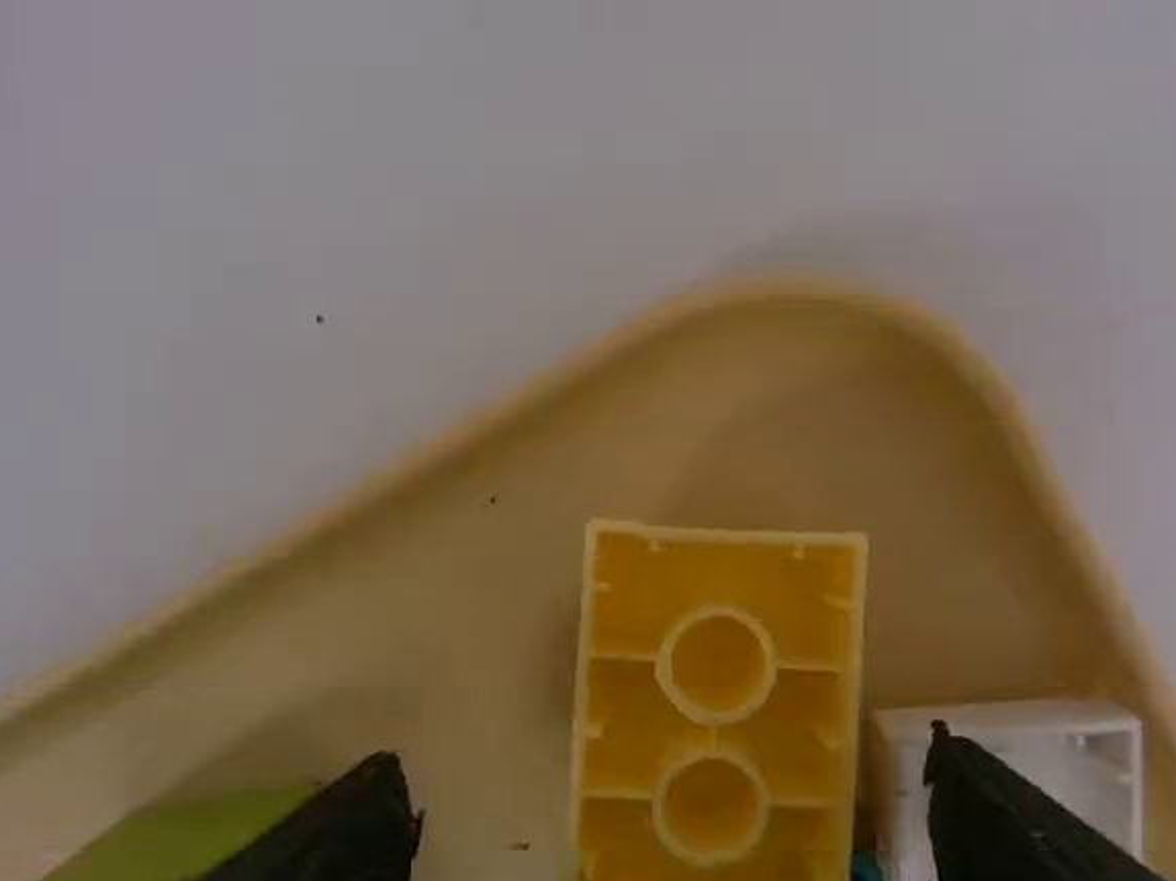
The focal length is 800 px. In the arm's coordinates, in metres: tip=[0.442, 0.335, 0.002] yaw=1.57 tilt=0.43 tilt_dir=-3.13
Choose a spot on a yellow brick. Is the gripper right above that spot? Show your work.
Yellow brick: pixel (716, 687)
Going straight down, the gripper lands at: (670, 788)
Error right in the picture ~ 0.006 m
Error up in the picture ~ 0.012 m
Picture right, in the arm's axes = (cos(yaw), sin(yaw)) = (cos(1.57), sin(1.57)) = (0.001, 1.000)
Picture up, in the arm's axes = (-sin(yaw), cos(yaw)) = (-1.000, 0.001)
Move = error right * picture right + error up * picture up = 0.006 * (0.001, 1.000) + 0.012 * (-1.000, 0.001) = (-0.012, 0.006) m
New position = tip + move = (0.442, 0.335) + (-0.012, 0.006) = (0.430, 0.341) m
Distance to move = sqrt((-0.012)**2 + 0.006**2) = 0.013 m
Lined up (within 0.02 m)? 0.013 < 0.02, so yes
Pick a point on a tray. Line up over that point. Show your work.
Tray: pixel (1017, 460)
Going straight down, the gripper lands at: (670, 788)
Error right in the picture ~ 0.049 m
Error up in the picture ~ 0.039 m
Picture right, in the arm's axes = (cos(yaw), sin(yaw)) = (cos(1.57), sin(1.57)) = (0.001, 1.000)
Picture up, in the arm's axes = (-sin(yaw), cos(yaw)) = (-1.000, 0.001)
Move = error right * picture right + error up * picture up = 0.049 * (0.001, 1.000) + 0.039 * (-1.000, 0.001) = (-0.039, 0.049) m
New position = tip + move = (0.442, 0.335) + (-0.039, 0.049) = (0.403, 0.384) m
Distance to move = sqrt((-0.039)**2 + 0.049**2) = 0.063 m
Already lined up (within 0.02 m)? 0.063 >= 0.02, so no
